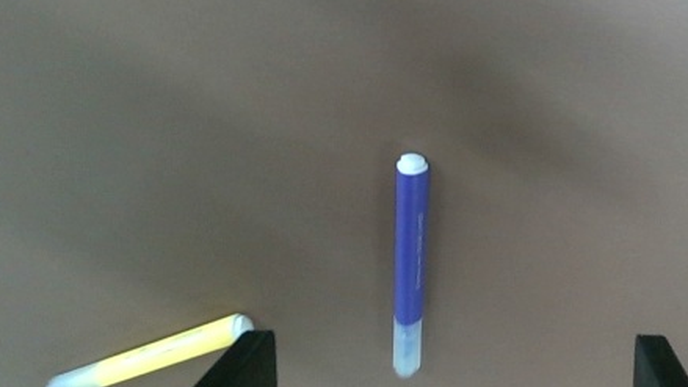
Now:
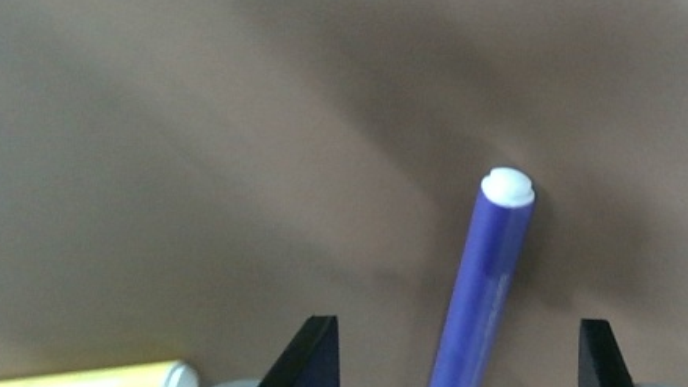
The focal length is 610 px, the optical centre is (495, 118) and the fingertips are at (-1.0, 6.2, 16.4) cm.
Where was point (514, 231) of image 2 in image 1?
[419, 184]
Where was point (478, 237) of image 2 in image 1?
[402, 194]
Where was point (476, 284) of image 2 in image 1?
[406, 220]
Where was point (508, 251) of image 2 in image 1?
[419, 196]
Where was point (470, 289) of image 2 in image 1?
[402, 221]
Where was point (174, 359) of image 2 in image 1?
[234, 313]
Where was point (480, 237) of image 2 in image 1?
[402, 194]
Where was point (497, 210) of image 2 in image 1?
[406, 178]
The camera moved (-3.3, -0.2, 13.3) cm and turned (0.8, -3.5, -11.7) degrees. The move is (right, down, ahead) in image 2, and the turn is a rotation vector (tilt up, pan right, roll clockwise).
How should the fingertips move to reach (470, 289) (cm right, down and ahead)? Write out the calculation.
Same point in image 1: (402, 221)
Lens distortion: small
Corrected for the turn = (402, 221) rotated by (-0.8, 3.5, 11.7) degrees = (420, 212)
Shift in y = 212 - 289 = -77 px
Pixels from centre = 212 - 118 = 94 px
Depth = (focal length * move down - pixels from centre * move ahead) / shift = (610 * (-0.2) - 94 * 13.3) / (-77) = (-122 - 1250.2) / (-77) = -1372.2 / (-77) = 17.8 cm
Right of the camera = (x - centre x) * depth / focal length = (470 - 495) * 17.8 / 610 = -0.7 cm
Down from the camera = (y - centre y) * depth / focal length = (289 - 118) * 17.8 / 610 = 5.0 cm
From the fingertips = (right, down, depth) - fingertips = (-0.7, 5.0, 17.8) - (-1.0, 6.2, 16.4) = (0.3, -1.2, 1.4) cm
Would the fingertips close on that exact spot? maybe
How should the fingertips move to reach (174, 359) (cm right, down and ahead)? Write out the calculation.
Same point in image 1: (234, 313)
Lens distortion: small
Corrected for the turn = (234, 313) rotated by (-0.8, 3.5, 11.7) degrees = (242, 265)
Shift in y = 265 - 359 = -94 px
Pixels from centre = 265 - 118 = 147 px
Depth = (focal length * move down - pixels from centre * move ahead) / shift = (610 * (-0.2) - 147 * 13.3) / (-94) = (-122 - 1955.1) / (-94) = -2077.1 / (-94) = 22.1 cm
Right of the camera: about -11.8 cm
Down from the camera: about 8.9 cm
From the fingertips = (right, down, depth) - fingertips = (-11.8, 8.9, 22.1) - (-1.0, 6.2, 16.4) = (-10.8, 2.7, 5.7) cm
Would the fingertips close on that exact spot? no
